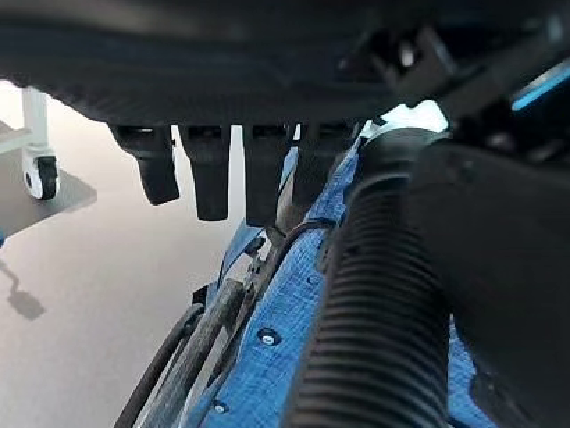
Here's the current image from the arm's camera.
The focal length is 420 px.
camera-to-point at (132, 36) distance:
5.5 cm
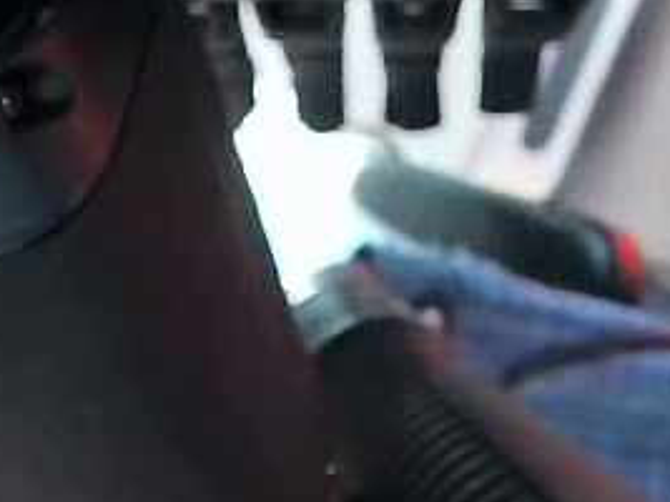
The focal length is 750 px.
camera-to-point at (232, 272) distance:
6.9 cm
